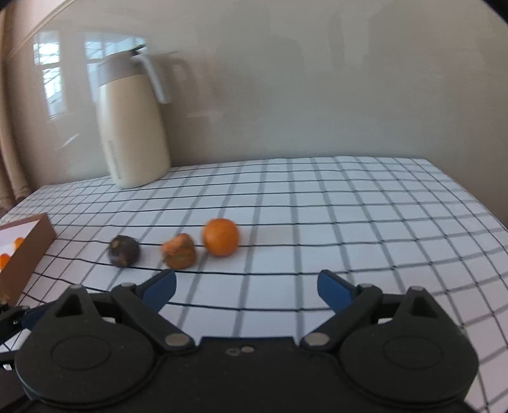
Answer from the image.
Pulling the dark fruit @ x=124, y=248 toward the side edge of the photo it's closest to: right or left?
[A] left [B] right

A

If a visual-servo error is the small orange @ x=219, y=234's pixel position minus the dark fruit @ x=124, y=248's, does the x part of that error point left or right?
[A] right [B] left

A

